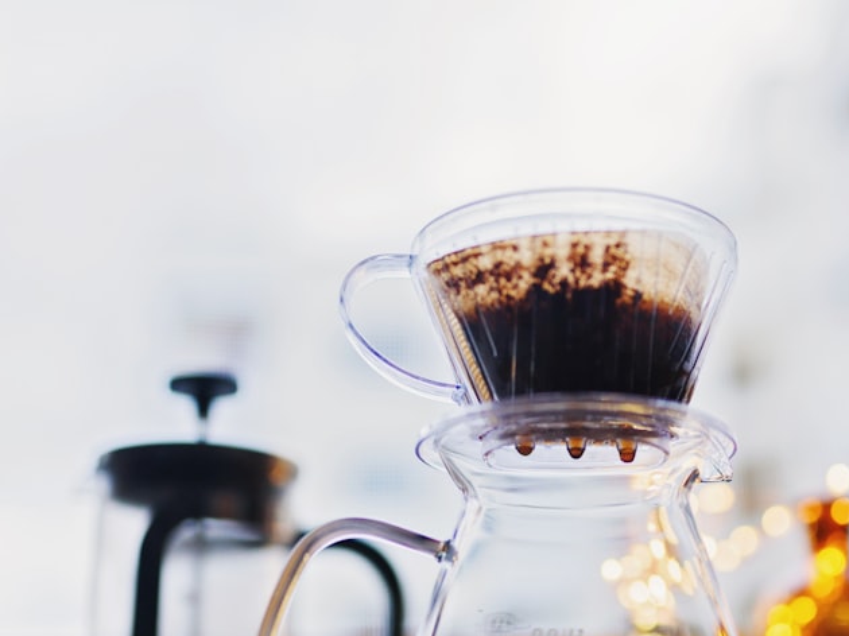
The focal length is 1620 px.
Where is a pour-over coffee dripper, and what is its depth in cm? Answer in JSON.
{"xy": [559, 295], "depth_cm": 54.4}
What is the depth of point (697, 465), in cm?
56.8
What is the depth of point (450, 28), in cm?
101.4
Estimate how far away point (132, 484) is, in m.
0.727
